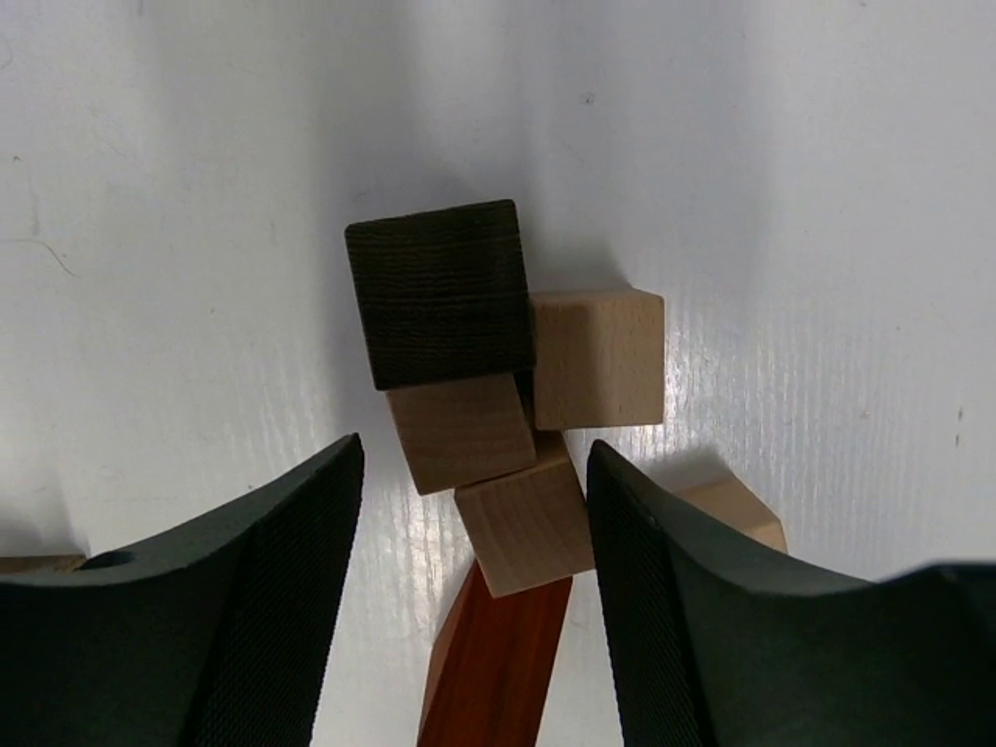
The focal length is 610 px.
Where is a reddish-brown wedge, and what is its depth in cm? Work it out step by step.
Position in the image: (495, 662)
Edge pixels: (447, 651), (550, 675)
Apparent span = sqrt((550 - 447)^2 + (675 - 651)^2) = 106 px
Real span: about 3.0 cm
Distance = focal length * real span / apparent span = 610 * 3.0 / 106 = 17.3 cm
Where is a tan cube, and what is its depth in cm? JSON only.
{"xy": [599, 358], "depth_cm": 13.8}
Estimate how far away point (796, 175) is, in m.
0.16
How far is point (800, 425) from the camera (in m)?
0.17
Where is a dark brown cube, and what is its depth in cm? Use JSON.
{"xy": [442, 296], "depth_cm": 10.6}
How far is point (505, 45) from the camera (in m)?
0.15
